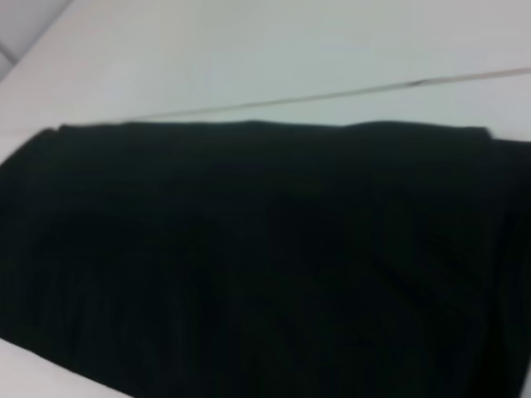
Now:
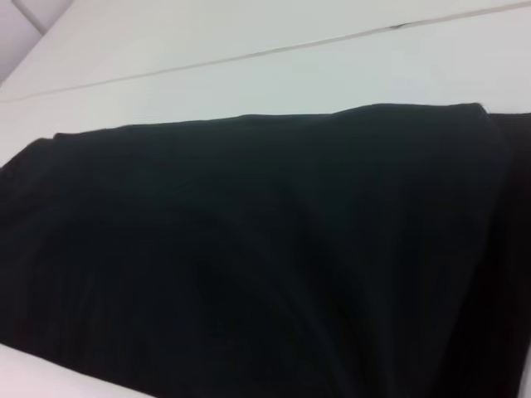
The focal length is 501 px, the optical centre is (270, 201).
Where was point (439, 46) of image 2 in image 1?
[473, 110]
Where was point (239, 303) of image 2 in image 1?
out of view
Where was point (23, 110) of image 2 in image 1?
out of view
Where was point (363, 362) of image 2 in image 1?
out of view
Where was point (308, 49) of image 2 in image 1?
[316, 101]
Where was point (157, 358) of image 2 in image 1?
out of view
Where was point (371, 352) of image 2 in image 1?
out of view
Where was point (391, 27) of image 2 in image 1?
[413, 83]
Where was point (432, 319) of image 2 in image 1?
out of view
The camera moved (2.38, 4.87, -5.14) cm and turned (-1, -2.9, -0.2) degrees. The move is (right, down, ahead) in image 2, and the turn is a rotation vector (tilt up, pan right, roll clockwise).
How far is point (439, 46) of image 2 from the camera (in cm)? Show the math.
Match in image 1: (473, 110)
Lens distortion: small
With the camera's turn undone = (473, 110) rotated by (1, 2.9, 0.2) degrees = (504, 100)
Shift in x = 504 - 439 = 65 px
Pixels from centre = 504 - 270 = 234 px
Depth = (focal length · move right - pixels from centre · move ahead) / shift = (501 · 2.38 - 234 · (-5.14)) / 65 = (1192.38 - (-1202.76)) / 65 = 2395.14 / 65 = 36.8 cm
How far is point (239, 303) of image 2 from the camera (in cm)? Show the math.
Match in image 1: out of view, so can't triangulate
Depth ≈ 28.3 cm
